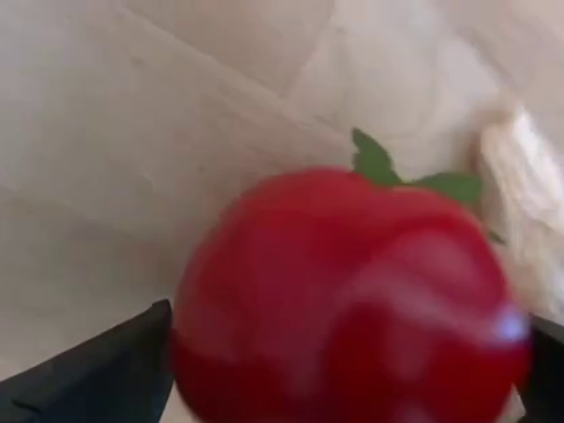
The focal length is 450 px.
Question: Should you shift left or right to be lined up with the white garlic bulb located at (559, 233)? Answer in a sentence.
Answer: To bring the tool in line with the white garlic bulb located at (559, 233), nudge it right.

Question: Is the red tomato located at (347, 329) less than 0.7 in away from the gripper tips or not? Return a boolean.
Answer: False

